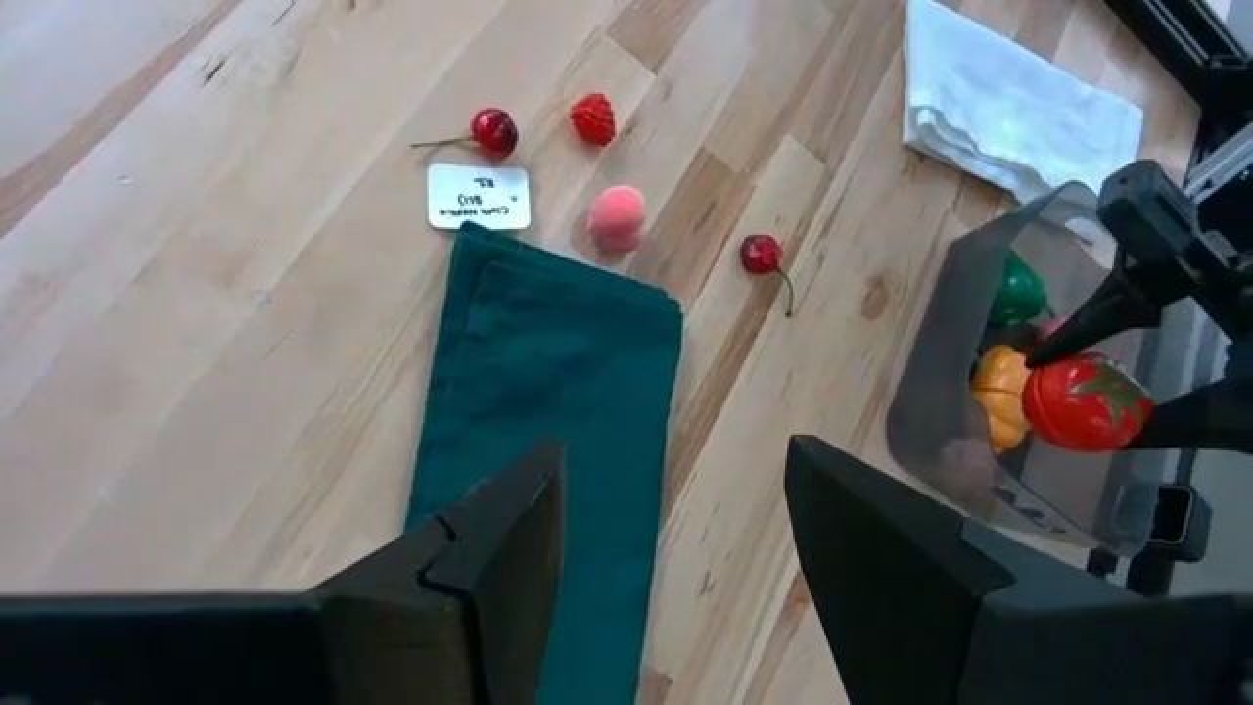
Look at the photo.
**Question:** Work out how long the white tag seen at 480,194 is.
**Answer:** Approximately 5.0 cm.

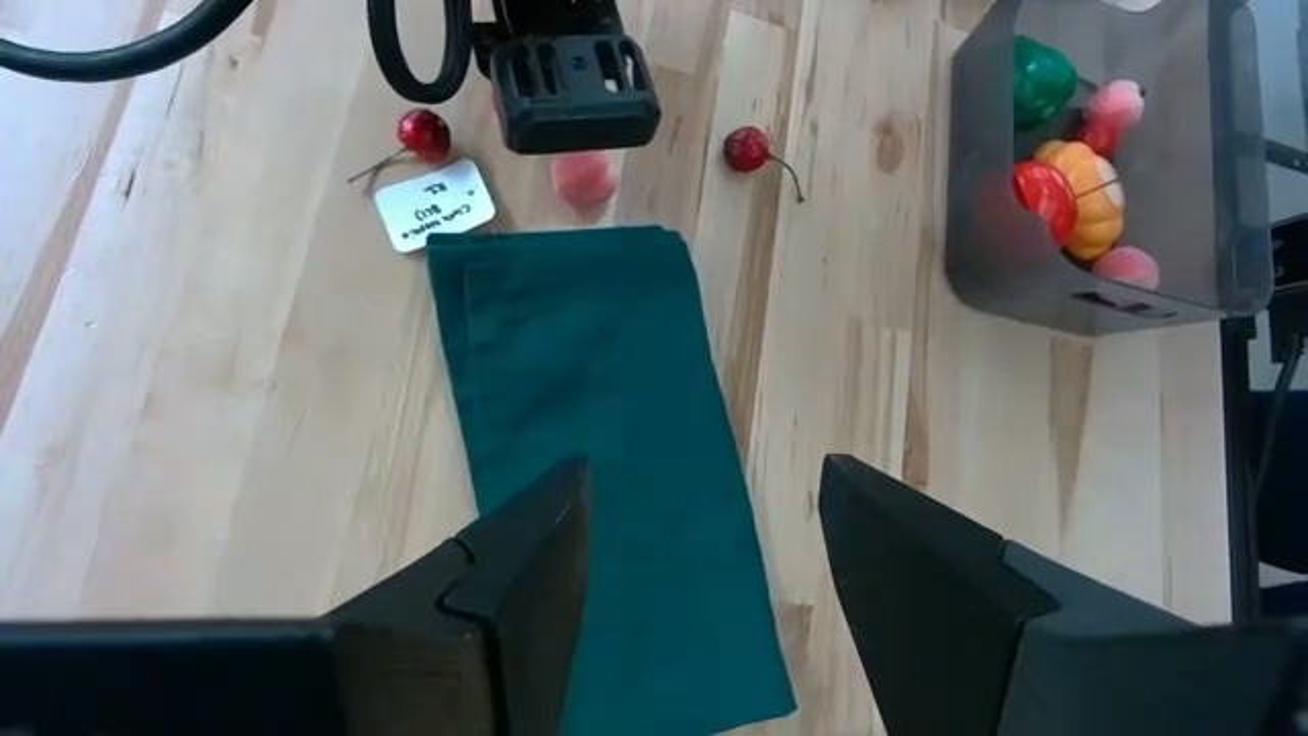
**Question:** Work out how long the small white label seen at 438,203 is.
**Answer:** Approximately 5.0 cm.

